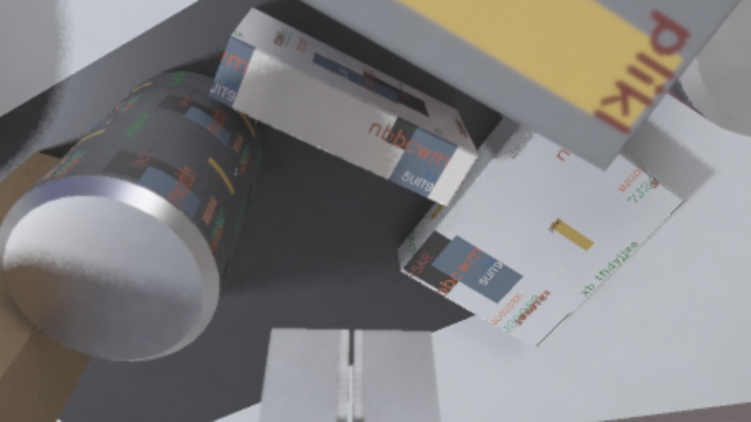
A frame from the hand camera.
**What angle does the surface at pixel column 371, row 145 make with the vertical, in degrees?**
90

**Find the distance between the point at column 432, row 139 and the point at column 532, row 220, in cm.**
8.2

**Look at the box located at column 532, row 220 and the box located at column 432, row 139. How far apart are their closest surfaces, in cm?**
1.7

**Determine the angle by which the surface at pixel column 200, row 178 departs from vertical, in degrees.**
0

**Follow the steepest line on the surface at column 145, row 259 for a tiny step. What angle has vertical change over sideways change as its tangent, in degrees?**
0

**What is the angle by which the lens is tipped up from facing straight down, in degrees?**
26

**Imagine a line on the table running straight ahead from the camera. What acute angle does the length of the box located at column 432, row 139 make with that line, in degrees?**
59

